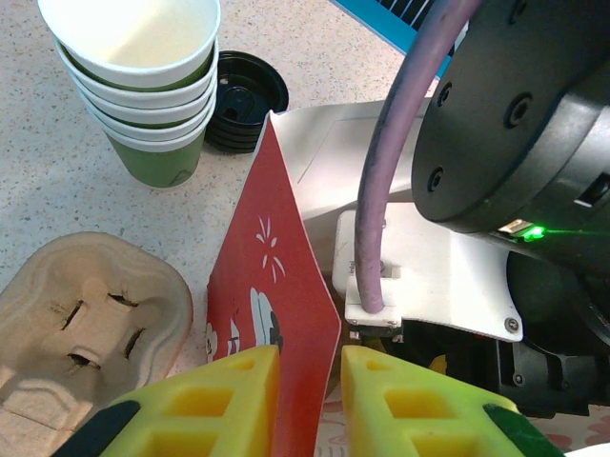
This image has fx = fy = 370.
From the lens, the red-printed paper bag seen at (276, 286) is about 117 millimetres away.
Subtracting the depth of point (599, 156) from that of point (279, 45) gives 381 millimetres.
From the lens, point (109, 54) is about 185 millimetres away.
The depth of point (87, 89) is 208 millimetres.
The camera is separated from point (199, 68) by 207 millimetres.
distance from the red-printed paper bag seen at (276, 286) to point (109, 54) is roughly 155 millimetres
